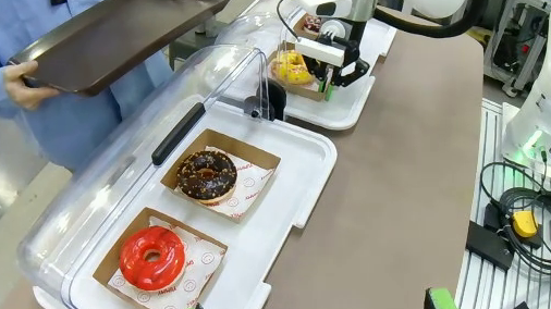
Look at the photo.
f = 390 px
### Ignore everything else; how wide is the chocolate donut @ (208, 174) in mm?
89

